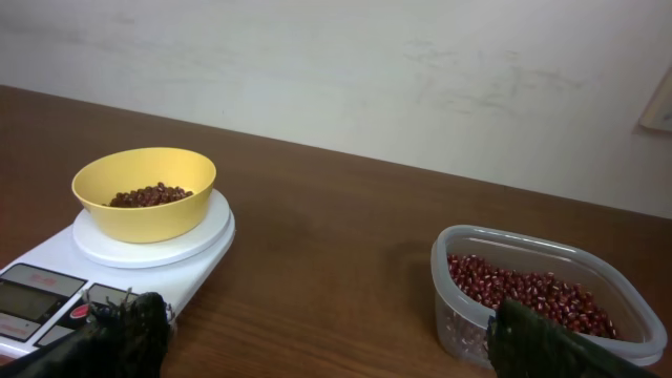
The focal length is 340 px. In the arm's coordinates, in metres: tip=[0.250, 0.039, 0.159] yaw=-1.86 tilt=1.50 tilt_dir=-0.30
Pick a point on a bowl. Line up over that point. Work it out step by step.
Bowl: at (131, 169)
Going straight down, the gripper lands: below the picture
Error right in the picture: about -0.203 m
Error up in the picture: about 0.255 m
Picture right, in the arm's axes = (cos(yaw), sin(yaw)) = (cos(-1.86), sin(-1.86)) = (-0.285, -0.958)
Picture up, in the arm's axes = (-sin(yaw), cos(yaw)) = (0.958, -0.285)
Move = error right * picture right + error up * picture up = -0.203 * (-0.285, -0.958) + 0.255 * (0.958, -0.285) = (0.302, 0.122) m
New position = tip + move = (0.250, 0.039) + (0.302, 0.122) = (0.552, 0.161) m
Length of the move = sqrt(0.302^2 + 0.122^2) = 0.326 m
Lined up before moving (within 0.02 m)? 0.326 >= 0.02, so no
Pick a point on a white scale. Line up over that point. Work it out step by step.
White scale: at (80, 260)
Going straight down, the gripper lands: below the picture
Error right in the picture: about -0.207 m
Error up in the picture: about 0.161 m
Picture right, in the arm's axes = (cos(yaw), sin(yaw)) = (cos(-1.86), sin(-1.86)) = (-0.285, -0.958)
Picture up, in the arm's axes = (-sin(yaw), cos(yaw)) = (0.958, -0.285)
Move = error right * picture right + error up * picture up = -0.207 * (-0.285, -0.958) + 0.161 * (0.958, -0.285) = (0.213, 0.152) m
New position = tip + move = (0.250, 0.039) + (0.213, 0.152) = (0.463, 0.191) m
Length of the move = sqrt(0.213^2 + 0.152^2) = 0.262 m
Lined up before moving (within 0.02 m)? 0.262 >= 0.02, so no
